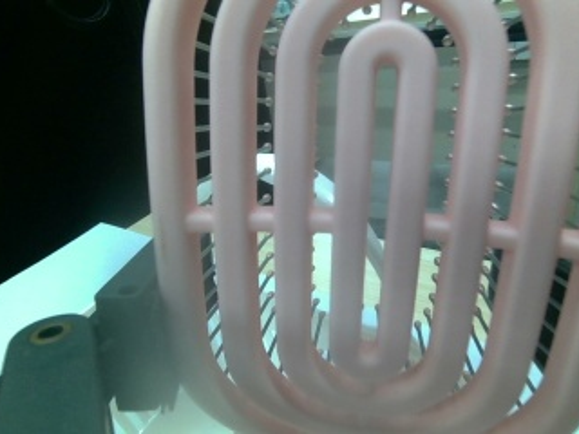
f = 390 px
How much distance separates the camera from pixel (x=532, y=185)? approx. 5.8 cm
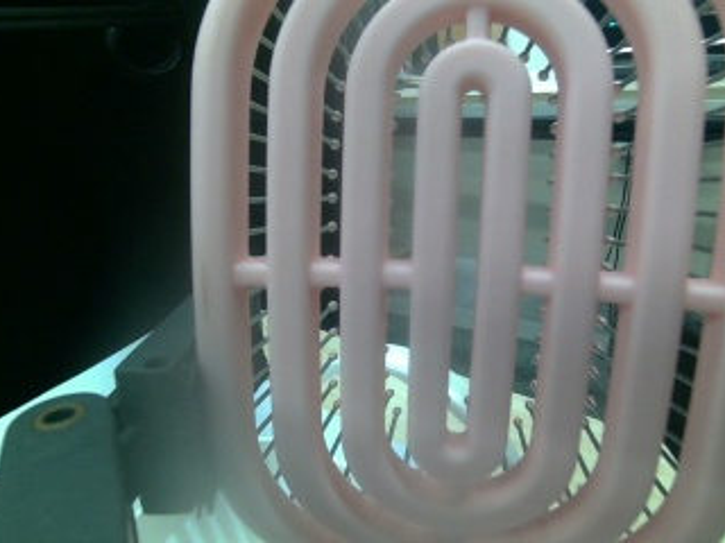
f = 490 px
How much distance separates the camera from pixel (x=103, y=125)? approx. 123.8 cm
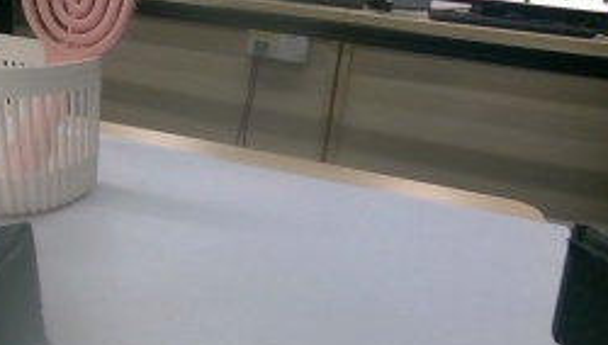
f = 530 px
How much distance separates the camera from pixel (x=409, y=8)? approx. 170.4 cm
